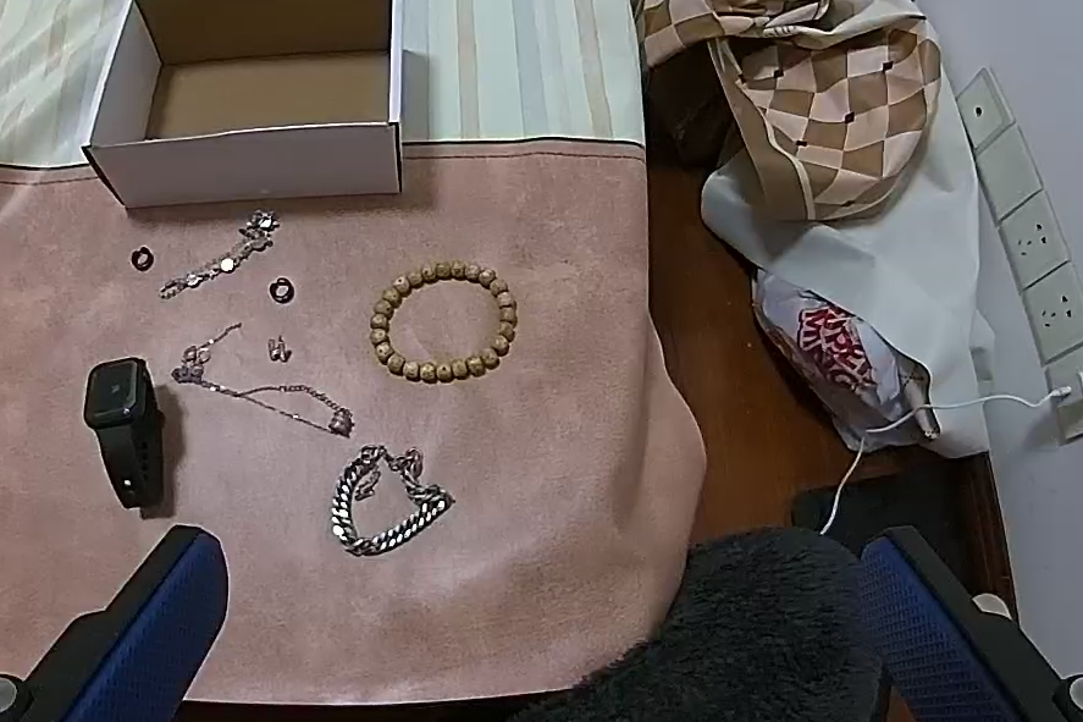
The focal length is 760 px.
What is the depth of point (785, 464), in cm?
87.0
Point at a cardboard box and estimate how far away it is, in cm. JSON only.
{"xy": [232, 91], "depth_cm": 45.4}
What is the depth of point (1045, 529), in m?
0.713
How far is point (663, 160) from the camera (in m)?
1.004
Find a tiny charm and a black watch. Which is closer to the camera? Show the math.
Tiny charm: pixel (362, 477), depth ≈ 37.6 cm
Black watch: pixel (123, 411), depth ≈ 32.4 cm
Depths: 32.4 < 37.6
Answer: black watch
